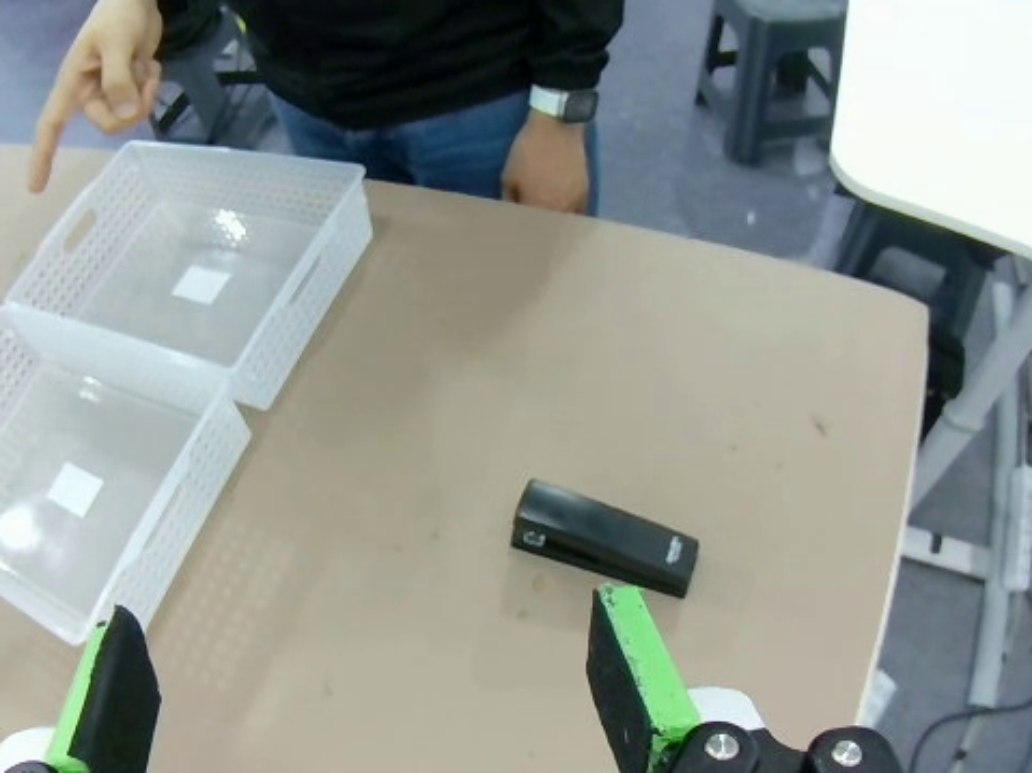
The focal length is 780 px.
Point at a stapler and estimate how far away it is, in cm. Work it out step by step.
Pixel: (606, 537)
Edge pixels: (515, 510), (693, 570)
Span in pixels = sqrt((693 - 515)^2 + (570 - 510)^2) = 188 px
Actual span: about 11.3 cm
Depth = focal length * actual span / span in pixels = 780 * 11.3 / 188 = 46.9 cm
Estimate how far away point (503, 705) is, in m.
0.461
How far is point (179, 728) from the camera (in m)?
0.489
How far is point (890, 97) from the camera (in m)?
0.651
